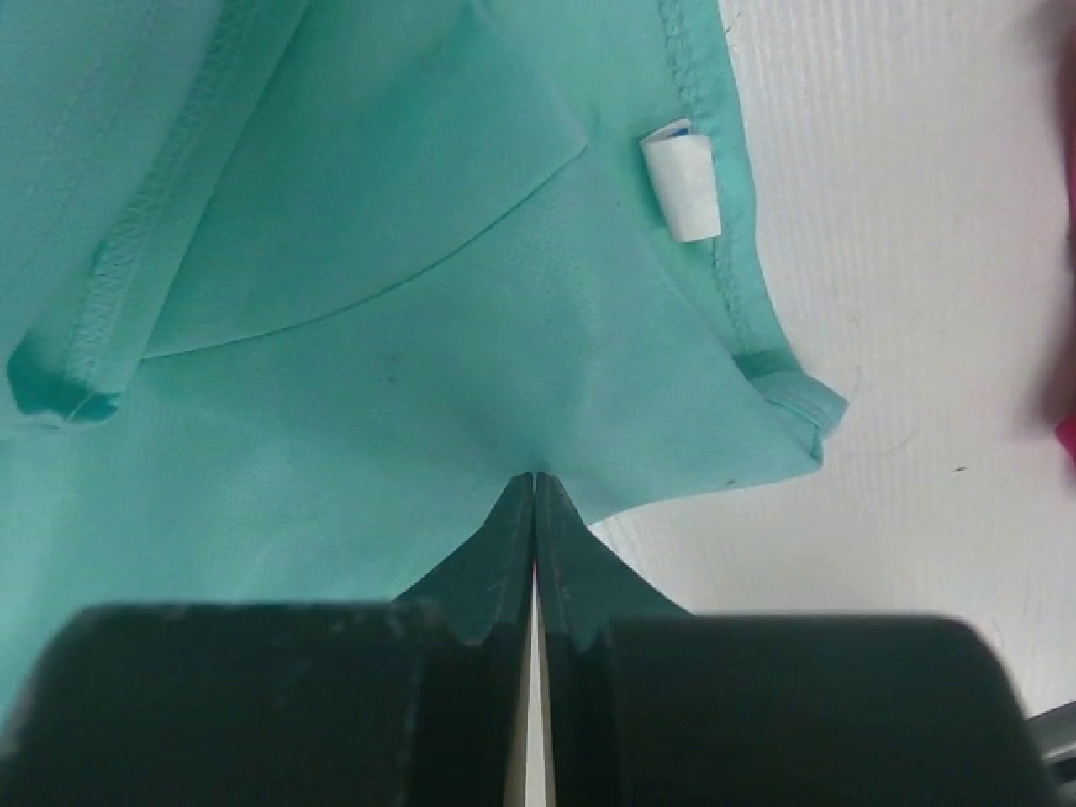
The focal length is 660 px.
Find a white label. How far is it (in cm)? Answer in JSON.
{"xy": [683, 182], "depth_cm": 16.3}
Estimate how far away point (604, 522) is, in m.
0.22
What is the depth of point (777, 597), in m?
0.25
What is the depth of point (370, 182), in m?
0.15
